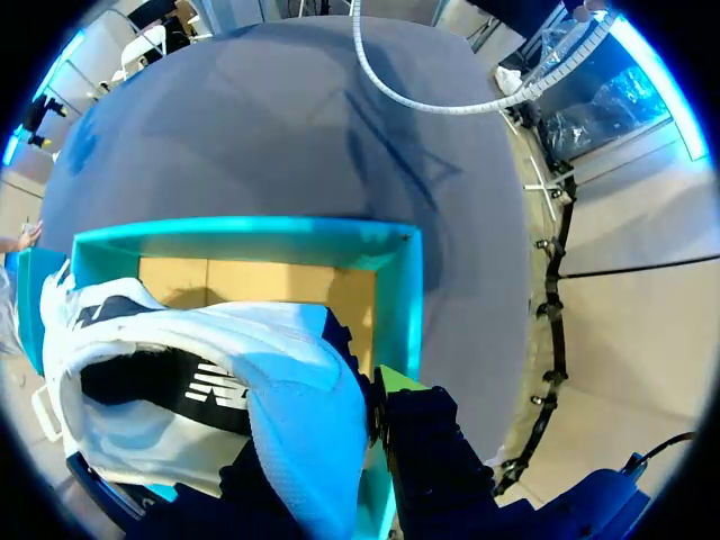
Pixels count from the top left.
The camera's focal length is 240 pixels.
Estimate the camera's range to the point at (491,398). Measure in millimeters. No need to be exact.
Answer:
277
what depth is the point at (446,317) at
Measure in millimeters. No need to be exact.
Answer:
281
In the actual world, the point at (534,218) is how far from the point at (446,317)? Measure in millimeters. No need to be exact.
Answer:
1387
Is distance camera to the point at (271,251) smaller than 100 mm?
Answer:
no
Less than 2000 mm between the lens and the point at (531,416)?
Answer:
yes
How much is the distance from the point at (349,307) to the point at (271,251)? Measure in millimeters. No need to be exact.
Answer:
111
How far off is the point at (282,243) from whoever took this picture? Measure in millimeters. No need to be exact.
Answer:
169
What's the camera depth reading for the point at (349,307)? Measure in millimeters. No need to be exact.
Answer:
268
